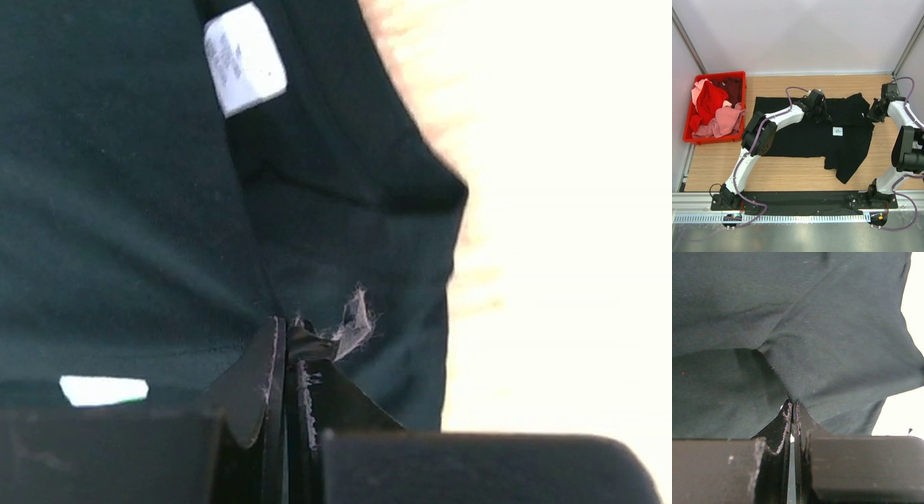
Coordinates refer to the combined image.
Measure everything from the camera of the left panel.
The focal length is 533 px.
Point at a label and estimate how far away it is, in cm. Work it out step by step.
Location: (244, 59)
Edges: (223, 14), (259, 103)
Apparent span = √((259 − 223)² + (103 − 14)²) = 96 px
True span ≈ 3.1 cm
Depth = focal length × true span ÷ apparent span = 533 × 3.1 ÷ 96 = 17.2 cm
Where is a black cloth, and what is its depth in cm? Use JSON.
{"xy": [66, 183], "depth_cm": 21.1}
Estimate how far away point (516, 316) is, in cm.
20.8
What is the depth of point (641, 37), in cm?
15.8
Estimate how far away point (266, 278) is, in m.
0.213
